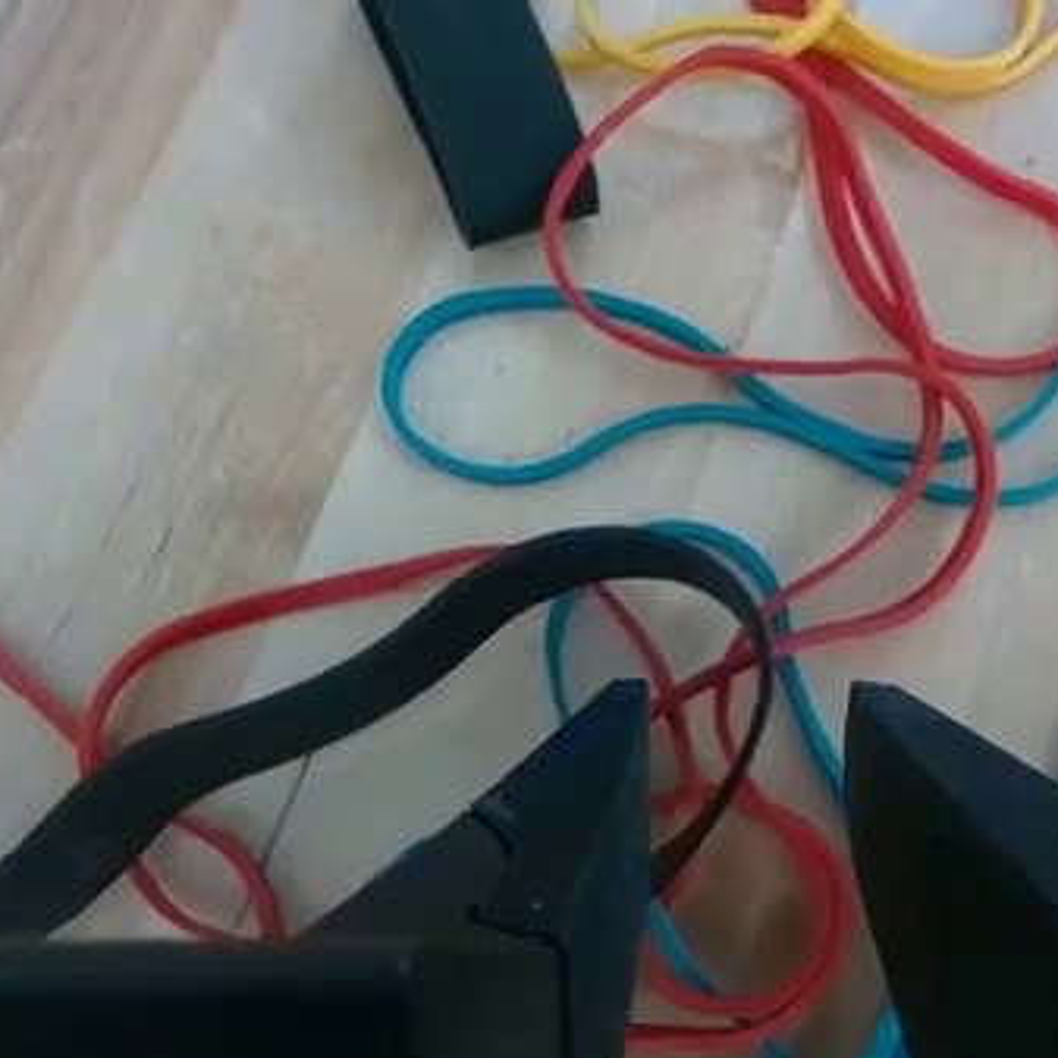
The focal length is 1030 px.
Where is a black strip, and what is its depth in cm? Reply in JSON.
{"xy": [469, 58], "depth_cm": 13.4}
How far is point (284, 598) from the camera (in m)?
0.13
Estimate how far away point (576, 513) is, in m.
0.14
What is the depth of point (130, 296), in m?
0.14
